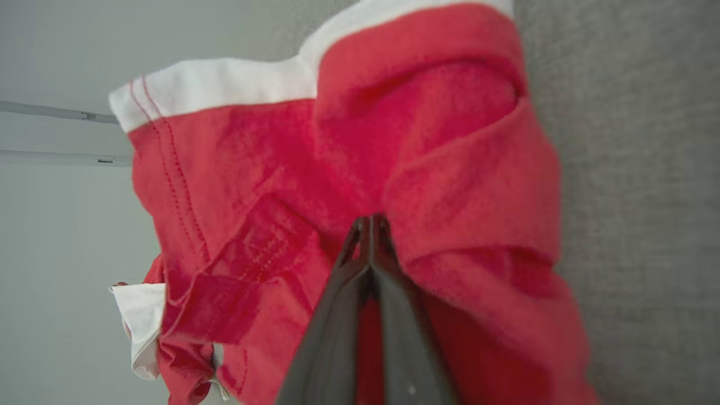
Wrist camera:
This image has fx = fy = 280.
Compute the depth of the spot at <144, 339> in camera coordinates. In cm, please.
31 centimetres

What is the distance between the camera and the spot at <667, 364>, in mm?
62 millimetres

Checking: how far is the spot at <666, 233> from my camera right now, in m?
0.06 metres

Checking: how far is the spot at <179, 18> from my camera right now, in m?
0.57 metres

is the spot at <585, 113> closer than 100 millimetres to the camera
Yes

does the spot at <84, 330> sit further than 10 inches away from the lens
Yes

